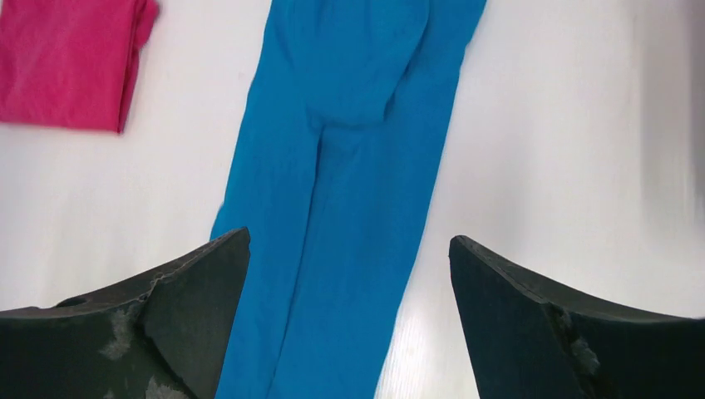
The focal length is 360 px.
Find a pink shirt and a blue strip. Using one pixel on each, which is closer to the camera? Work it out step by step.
Pink shirt: at (71, 62), depth ≈ 47.1 cm
Blue strip: at (349, 191), depth ≈ 39.0 cm
Compare the depths: 39.0 < 47.1
Closer to the camera: blue strip
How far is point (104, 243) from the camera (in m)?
0.447
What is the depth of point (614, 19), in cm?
36.4
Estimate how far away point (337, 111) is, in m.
0.402
